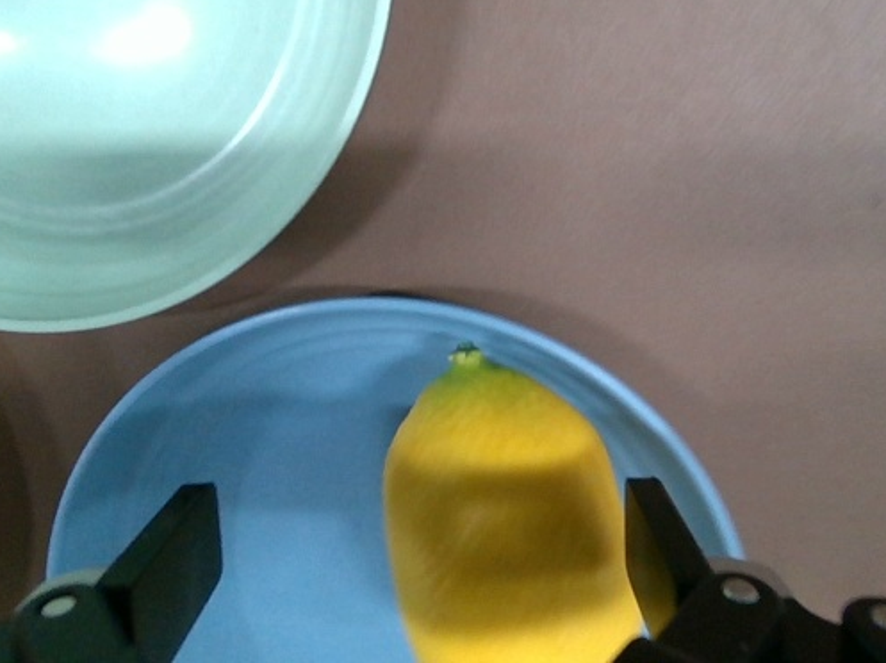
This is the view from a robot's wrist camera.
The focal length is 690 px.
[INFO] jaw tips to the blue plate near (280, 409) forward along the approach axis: 3.5 centimetres
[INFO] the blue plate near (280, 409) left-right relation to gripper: Left
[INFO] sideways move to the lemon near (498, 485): 1.7 centimetres right
